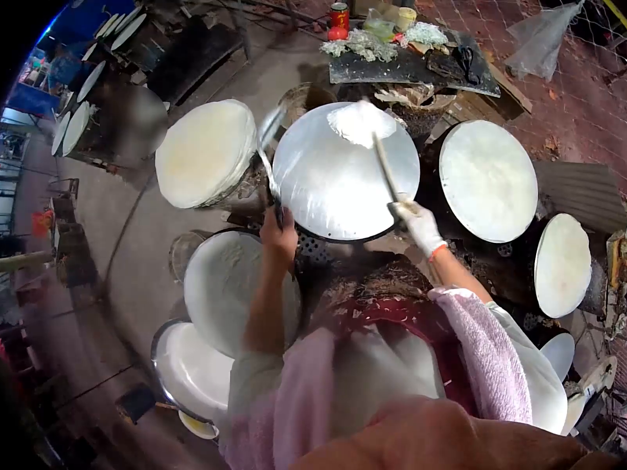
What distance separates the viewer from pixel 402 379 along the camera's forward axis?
0.666 ft

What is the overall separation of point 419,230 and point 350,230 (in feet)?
0.60

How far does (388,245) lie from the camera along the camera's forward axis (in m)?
1.42

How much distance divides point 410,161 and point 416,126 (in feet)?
1.19

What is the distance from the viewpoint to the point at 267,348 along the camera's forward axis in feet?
1.38

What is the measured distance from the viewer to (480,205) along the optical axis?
22.12 inches

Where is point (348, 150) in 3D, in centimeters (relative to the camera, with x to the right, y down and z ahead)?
(9.0, -22.7, 61.3)

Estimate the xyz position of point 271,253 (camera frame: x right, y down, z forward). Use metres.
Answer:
(-0.074, 0.032, 0.422)

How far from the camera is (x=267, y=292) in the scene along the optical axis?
0.42m

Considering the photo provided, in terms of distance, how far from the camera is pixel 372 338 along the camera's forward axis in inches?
11.42

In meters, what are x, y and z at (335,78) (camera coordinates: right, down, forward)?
(0.050, -0.476, 0.617)

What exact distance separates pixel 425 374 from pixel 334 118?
0.62 metres

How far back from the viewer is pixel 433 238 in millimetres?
462

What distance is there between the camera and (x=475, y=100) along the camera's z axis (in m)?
1.16

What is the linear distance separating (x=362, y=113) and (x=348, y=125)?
58mm

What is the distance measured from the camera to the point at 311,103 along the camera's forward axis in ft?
3.70
